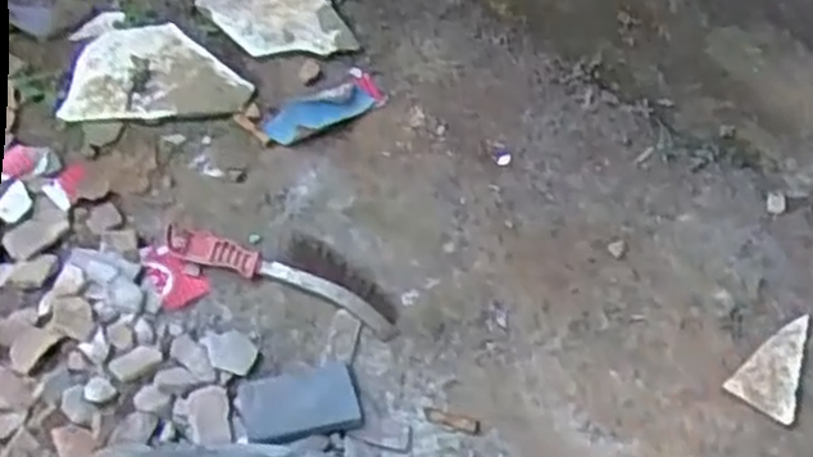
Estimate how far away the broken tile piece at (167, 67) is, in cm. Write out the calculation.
Edges: (59, 105), (255, 89)
True span: about 20.2 cm
Span in pixels = sqrt((255 - 59)^2 + (105 - 89)^2) = 197 px
Focal length: about 940 px
Distance from the camera = focal length * true span / span in pixels = 940 * 20.2 / 197 = 96.4 cm
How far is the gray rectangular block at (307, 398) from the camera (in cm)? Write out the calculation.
Edges: (239, 419), (357, 391)
True span: about 10.1 cm
Span in pixels = sqrt((357 - 239)^2 + (419 - 391)^2) = 121 px
Distance from the camera = focal length * true span / span in pixels = 940 * 10.1 / 121 = 78.5 cm
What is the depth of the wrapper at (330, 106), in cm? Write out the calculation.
Edges: (266, 138), (375, 82)
True span: about 12.3 cm
Span in pixels = sqrt((375 - 266)^2 + (138 - 82)^2) = 123 px
Distance from the camera = focal length * true span / span in pixels = 940 * 12.3 / 123 = 94.0 cm
